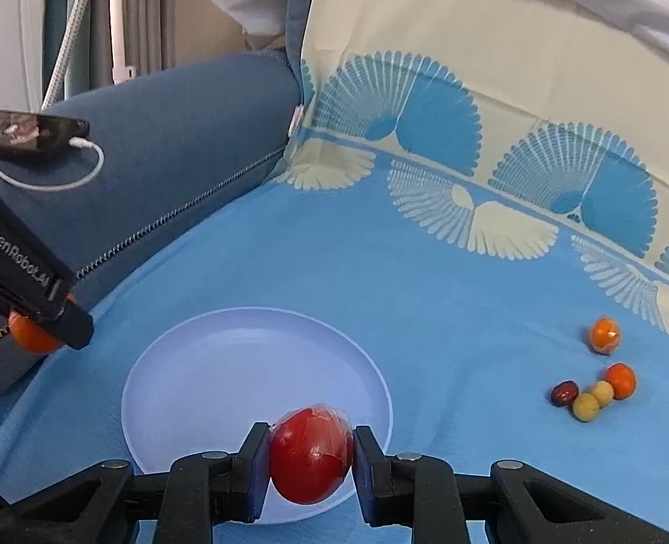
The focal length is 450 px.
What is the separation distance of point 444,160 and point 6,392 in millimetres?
635

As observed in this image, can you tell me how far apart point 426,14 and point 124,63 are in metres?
0.568

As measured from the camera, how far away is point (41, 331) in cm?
18.4

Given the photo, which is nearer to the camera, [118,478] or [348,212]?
[118,478]

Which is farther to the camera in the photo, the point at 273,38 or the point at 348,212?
the point at 273,38

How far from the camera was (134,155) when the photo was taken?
415mm

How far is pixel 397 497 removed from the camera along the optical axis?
0.090m

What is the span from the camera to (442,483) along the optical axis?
83 mm

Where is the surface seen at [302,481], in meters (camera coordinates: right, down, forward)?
(-0.009, 0.057, 0.116)

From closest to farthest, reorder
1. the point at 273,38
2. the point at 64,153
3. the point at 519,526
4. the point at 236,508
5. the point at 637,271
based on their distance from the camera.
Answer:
the point at 519,526 < the point at 236,508 < the point at 64,153 < the point at 637,271 < the point at 273,38

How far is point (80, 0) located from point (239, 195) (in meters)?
0.493

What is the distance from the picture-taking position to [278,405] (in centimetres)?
33.5

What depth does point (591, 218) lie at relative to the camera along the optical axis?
0.615 metres

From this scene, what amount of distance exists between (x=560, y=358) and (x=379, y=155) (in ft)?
1.368

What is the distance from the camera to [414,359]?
0.406 meters

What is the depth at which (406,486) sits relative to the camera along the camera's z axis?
93mm

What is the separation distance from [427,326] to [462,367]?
0.196 ft

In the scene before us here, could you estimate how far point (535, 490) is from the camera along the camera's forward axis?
79 mm

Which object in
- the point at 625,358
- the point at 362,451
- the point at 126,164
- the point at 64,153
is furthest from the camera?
the point at 625,358

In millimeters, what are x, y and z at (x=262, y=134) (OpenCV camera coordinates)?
(-100, -200, 632)

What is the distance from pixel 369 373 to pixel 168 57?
99.3cm

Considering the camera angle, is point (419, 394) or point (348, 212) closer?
point (419, 394)

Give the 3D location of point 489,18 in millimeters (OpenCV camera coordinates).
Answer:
(228, -379, 572)
